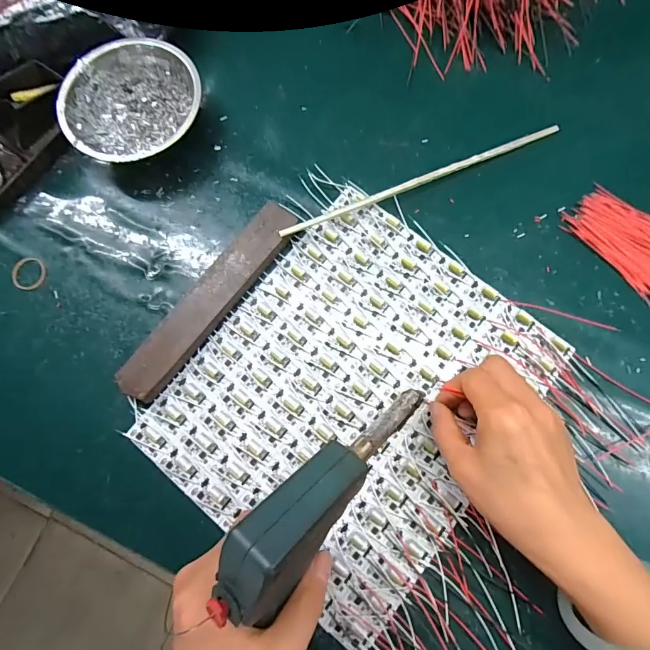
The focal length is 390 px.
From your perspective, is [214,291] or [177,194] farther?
[177,194]

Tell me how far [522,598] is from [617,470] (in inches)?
4.78

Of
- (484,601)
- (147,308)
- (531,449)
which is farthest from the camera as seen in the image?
(147,308)

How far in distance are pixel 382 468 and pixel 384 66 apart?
38.0 cm

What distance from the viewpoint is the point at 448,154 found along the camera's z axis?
36.5cm

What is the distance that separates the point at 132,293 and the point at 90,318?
4.2 centimetres

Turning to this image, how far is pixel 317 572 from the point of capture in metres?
0.224

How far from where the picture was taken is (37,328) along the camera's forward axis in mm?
344

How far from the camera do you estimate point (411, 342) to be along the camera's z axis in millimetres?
329

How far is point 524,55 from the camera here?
0.378 meters

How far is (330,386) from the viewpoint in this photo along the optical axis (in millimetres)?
322

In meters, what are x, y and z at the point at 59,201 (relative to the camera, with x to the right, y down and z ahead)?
(-0.254, -0.118, 0.371)

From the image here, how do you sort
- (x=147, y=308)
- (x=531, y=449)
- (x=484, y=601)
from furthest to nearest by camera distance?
(x=147, y=308)
(x=484, y=601)
(x=531, y=449)

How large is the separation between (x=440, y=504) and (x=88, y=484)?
0.283 metres

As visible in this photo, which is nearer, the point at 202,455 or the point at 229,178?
the point at 202,455

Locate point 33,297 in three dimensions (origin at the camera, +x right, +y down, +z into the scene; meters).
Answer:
(-0.260, -0.024, 0.347)

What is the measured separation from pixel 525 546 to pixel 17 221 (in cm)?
48.5

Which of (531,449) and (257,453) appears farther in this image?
(257,453)

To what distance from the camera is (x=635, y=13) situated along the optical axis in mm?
389

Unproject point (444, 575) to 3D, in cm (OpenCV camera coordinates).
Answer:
(8.7, 18.2, 28.3)

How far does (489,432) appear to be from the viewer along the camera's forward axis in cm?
24.2

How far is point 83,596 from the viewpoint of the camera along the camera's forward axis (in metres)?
1.070

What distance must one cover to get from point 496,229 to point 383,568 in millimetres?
298
